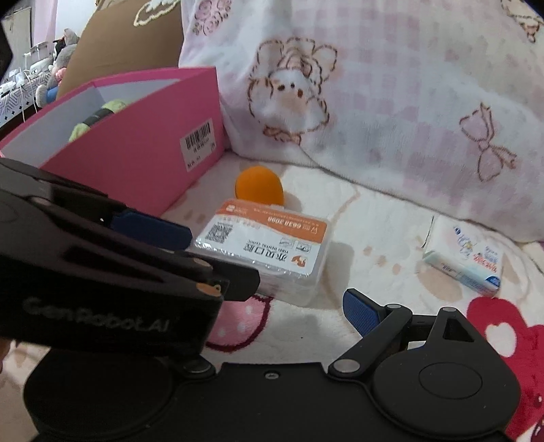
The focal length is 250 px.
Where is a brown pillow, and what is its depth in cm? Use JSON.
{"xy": [129, 42], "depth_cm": 35.6}
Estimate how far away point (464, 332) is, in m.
0.065
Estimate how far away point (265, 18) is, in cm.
21.3
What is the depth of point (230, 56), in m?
0.246
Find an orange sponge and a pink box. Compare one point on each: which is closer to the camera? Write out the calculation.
Orange sponge: at (257, 184), depth ≈ 20.2 cm
Pink box: at (140, 155), depth ≈ 17.7 cm
Comparison: 17.7 < 20.2
Answer: pink box
